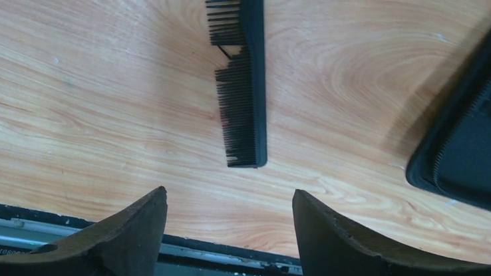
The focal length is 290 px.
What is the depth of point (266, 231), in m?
0.241
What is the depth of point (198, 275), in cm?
27.3
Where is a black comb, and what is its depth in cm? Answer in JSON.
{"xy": [235, 16], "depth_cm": 14.2}
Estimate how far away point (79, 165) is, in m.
0.189
